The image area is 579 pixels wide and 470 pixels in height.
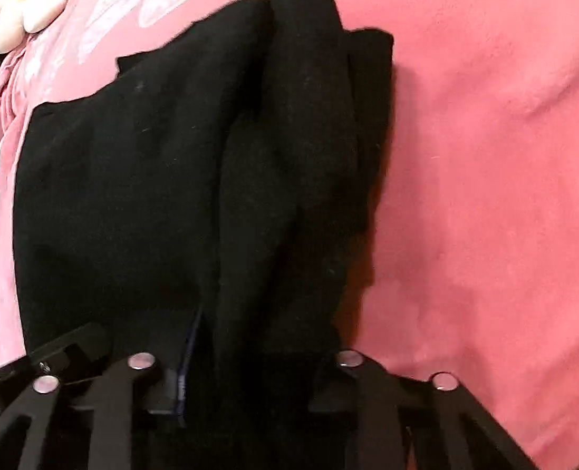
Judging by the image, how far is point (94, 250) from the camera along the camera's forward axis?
0.13 metres

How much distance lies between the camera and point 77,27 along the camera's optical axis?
32.6 cm

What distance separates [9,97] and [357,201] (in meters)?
0.99

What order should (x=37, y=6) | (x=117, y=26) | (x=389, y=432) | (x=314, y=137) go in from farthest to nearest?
1. (x=37, y=6)
2. (x=117, y=26)
3. (x=314, y=137)
4. (x=389, y=432)

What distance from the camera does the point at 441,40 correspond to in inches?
4.94

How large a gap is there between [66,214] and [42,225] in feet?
0.07

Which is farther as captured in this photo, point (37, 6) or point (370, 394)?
point (37, 6)

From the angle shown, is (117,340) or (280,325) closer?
(280,325)

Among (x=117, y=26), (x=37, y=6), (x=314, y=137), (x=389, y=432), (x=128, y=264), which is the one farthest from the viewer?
(x=37, y=6)

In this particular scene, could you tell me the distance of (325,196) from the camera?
0.324 ft

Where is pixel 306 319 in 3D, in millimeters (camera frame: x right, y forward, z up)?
(6, 104, -28)

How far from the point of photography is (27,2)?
1.783 ft

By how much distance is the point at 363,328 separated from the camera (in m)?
0.12

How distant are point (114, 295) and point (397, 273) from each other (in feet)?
0.40

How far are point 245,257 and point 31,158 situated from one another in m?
0.16

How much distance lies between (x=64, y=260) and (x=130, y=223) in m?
0.05

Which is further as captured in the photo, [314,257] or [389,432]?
[314,257]

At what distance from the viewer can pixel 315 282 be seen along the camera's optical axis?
0.347 feet

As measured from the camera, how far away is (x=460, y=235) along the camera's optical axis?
4.51 inches

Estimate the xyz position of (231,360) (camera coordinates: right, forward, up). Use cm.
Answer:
(-1.8, 9.9, -4.1)

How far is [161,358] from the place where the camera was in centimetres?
8.5

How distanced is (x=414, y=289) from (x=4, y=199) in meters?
0.67

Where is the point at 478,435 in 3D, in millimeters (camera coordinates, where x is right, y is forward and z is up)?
(48, 57, -48)
